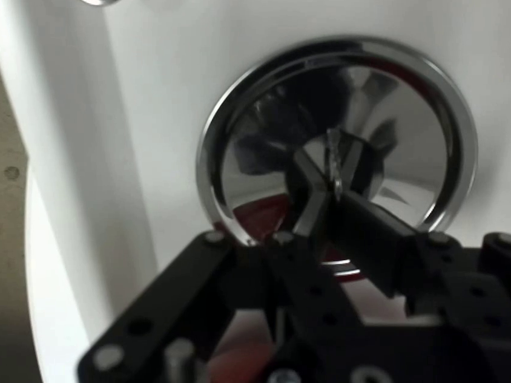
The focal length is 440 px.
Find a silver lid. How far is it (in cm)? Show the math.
Location: (358, 87)
Edge pixels: (199, 149), (473, 126)
Size in pixels = sqrt((473 - 199)^2 + (149 - 126)^2) = 275 px
Physical size ≈ 9.9 cm
Depth = focal length * physical size / size in pixels = 440 * 9.9 / 275 = 15.8 cm
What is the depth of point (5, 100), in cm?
94.9
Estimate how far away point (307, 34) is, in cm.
14.8
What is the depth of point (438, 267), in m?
0.109
